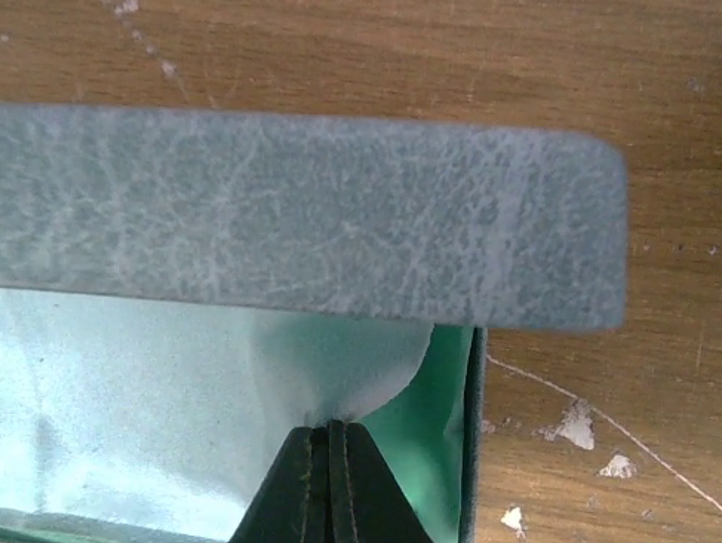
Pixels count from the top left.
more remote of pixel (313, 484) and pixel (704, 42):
pixel (704, 42)
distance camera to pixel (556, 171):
47 millimeters
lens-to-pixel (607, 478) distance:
129 millimeters
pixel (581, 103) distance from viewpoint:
127 millimeters
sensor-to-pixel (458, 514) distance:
127 millimeters
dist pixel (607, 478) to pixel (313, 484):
82 millimeters
